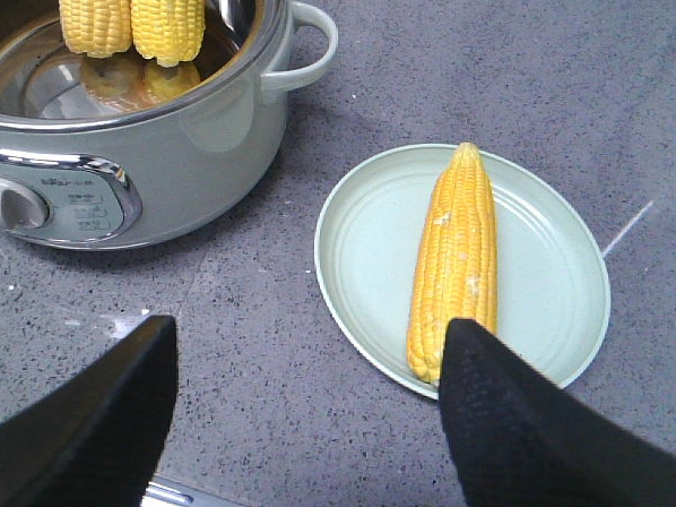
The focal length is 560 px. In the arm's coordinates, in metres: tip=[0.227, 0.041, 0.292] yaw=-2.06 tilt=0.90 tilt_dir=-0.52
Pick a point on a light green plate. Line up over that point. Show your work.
Light green plate: at (554, 291)
Going straight down, the gripper lands at: (286, 481)
Gap right in the image ≈ 0.178 m
Gap up in the image ≈ 0.121 m
Image right, in the arm's axes = (cos(yaw), sin(yaw)) = (cos(-2.06), sin(-2.06)) = (-0.470, -0.883)
Image up, in the arm's axes = (-sin(yaw), cos(yaw)) = (0.883, -0.470)
Move = gap right × image right + gap up × image up = 0.178 × (-0.470, -0.883) + 0.121 × (0.883, -0.470) = (0.023, -0.214) m
Target = tip + move = (0.227, 0.041) + (0.023, -0.214) = (0.250, -0.173) m
Distance to move = √(0.023² + (-0.214)²) = 0.215 m
Lined up already (within 0.02 m)? 0.215 ≥ 0.02, so no
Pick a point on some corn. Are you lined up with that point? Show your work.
Corn: at (456, 272)
Going straight down, the gripper lands at: (286, 481)
Gap right in the image ≈ 0.099 m
Gap up in the image ≈ 0.114 m
Image right, in the arm's axes = (cos(yaw), sin(yaw)) = (cos(-2.06), sin(-2.06)) = (-0.470, -0.883)
Image up, in the arm's axes = (-sin(yaw), cos(yaw)) = (0.883, -0.470)
Move = gap right × image right + gap up × image up = 0.099 × (-0.470, -0.883) + 0.114 × (0.883, -0.470) = (0.054, -0.141) m
Target = tip + move = (0.227, 0.041) + (0.054, -0.141) = (0.281, -0.100) m
Distance to move = √(0.054² + (-0.141)²) = 0.151 m
Lined up (within 0.02 m)? 0.151 ≥ 0.02, so no
